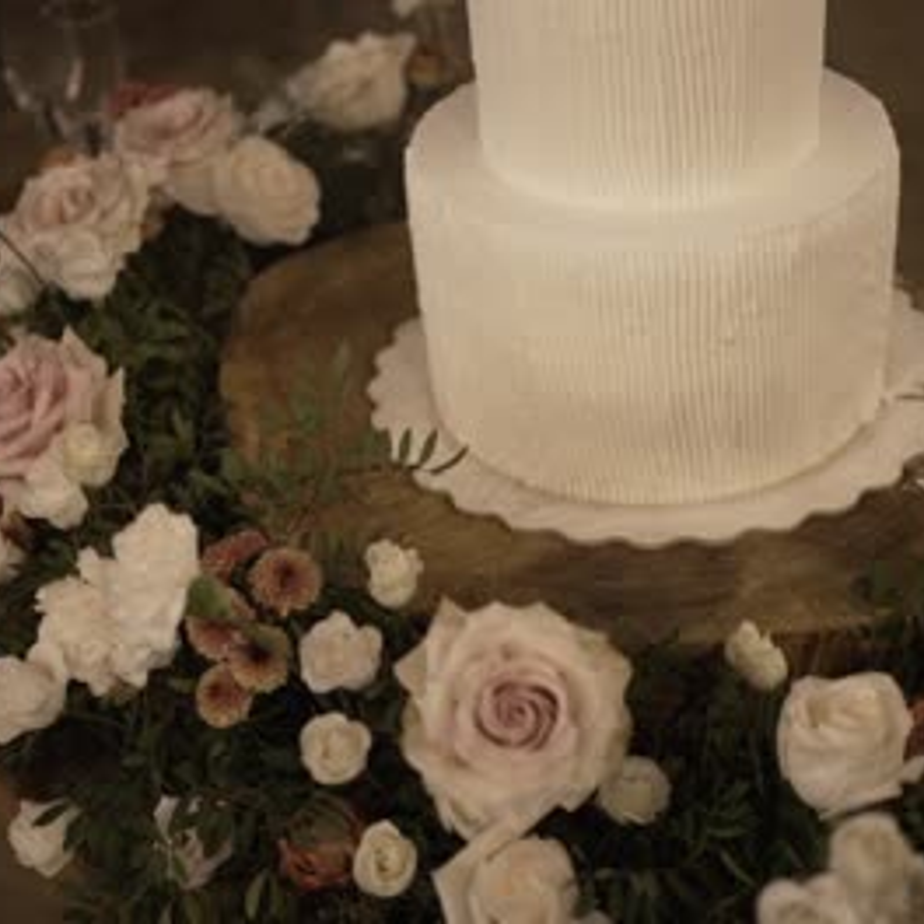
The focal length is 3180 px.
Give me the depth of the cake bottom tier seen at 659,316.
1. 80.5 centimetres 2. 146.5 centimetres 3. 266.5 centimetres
2
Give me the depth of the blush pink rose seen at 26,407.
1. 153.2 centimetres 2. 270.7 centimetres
1
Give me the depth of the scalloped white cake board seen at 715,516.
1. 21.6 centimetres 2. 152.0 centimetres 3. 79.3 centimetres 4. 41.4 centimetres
2
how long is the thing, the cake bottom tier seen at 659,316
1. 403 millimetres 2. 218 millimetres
2
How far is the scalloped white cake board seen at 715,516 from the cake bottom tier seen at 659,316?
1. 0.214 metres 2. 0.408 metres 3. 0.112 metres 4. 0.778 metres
3
